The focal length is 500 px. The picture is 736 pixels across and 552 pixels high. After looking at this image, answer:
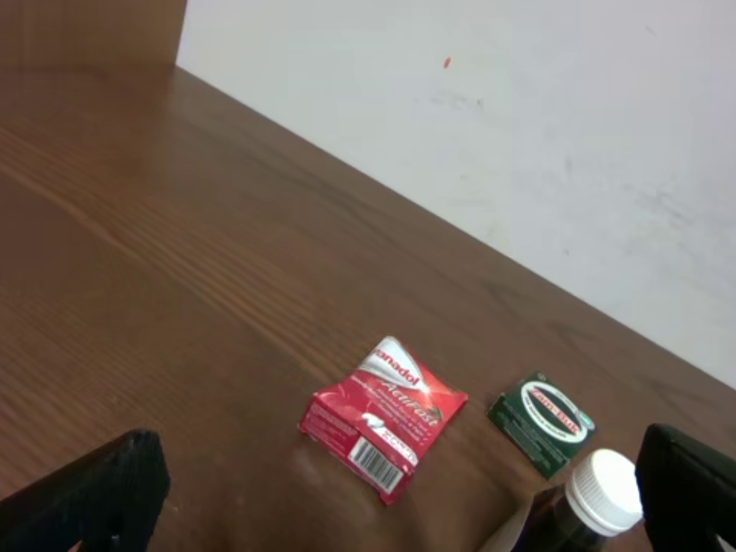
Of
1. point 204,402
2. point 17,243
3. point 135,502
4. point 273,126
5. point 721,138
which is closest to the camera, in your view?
point 135,502

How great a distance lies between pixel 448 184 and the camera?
61.8 centimetres

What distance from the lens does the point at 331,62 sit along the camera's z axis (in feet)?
2.037

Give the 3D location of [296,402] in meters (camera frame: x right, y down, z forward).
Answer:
(-0.045, 0.080, 0.319)

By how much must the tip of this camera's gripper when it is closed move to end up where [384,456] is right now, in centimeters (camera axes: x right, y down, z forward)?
(0.6, 6.5, 17.9)

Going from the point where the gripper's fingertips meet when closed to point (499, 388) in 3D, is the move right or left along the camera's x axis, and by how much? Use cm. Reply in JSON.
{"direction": "right", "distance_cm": 10.5}

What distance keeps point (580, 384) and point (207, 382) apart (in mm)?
333

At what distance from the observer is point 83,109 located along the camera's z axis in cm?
51.7

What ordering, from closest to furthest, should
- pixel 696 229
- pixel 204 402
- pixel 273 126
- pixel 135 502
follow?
pixel 135 502 < pixel 204 402 < pixel 696 229 < pixel 273 126

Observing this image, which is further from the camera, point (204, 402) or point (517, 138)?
point (517, 138)

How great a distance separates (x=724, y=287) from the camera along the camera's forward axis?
1.747 feet

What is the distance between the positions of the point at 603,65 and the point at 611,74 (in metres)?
0.012

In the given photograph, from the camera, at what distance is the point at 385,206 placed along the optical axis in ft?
1.986

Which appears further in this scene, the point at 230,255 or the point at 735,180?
the point at 735,180

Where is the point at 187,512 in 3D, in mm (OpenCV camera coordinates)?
(-86, 114, 242)

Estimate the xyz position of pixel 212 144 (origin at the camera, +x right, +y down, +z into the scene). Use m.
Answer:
(-0.172, -0.146, 0.561)

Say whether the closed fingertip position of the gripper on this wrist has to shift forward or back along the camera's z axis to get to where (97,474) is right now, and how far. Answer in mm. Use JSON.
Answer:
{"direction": "back", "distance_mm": 18}

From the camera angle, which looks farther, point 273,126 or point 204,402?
point 273,126

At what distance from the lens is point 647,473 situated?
90 millimetres

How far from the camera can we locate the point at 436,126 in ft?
1.961

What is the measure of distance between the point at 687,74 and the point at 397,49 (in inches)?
12.13

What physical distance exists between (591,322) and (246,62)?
550 millimetres

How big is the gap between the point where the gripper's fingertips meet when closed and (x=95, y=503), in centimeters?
4.8

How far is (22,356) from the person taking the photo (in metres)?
0.275

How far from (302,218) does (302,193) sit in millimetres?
54

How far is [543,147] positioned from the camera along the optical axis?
1.826 feet

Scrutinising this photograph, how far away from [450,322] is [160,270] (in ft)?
0.813
